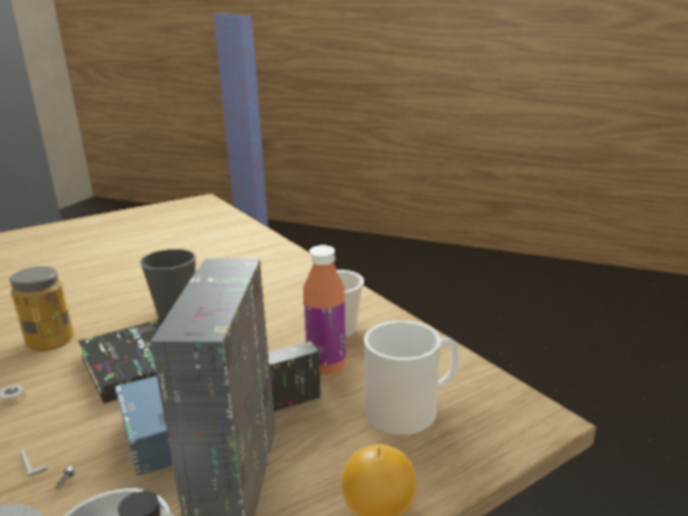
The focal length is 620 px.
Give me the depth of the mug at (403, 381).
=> 0.70 meters.
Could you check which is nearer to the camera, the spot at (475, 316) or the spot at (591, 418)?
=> The spot at (591, 418).
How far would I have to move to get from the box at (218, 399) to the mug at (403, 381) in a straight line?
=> 0.25 meters.
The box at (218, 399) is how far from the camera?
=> 0.52 meters.
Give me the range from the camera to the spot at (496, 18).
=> 2.64 meters.
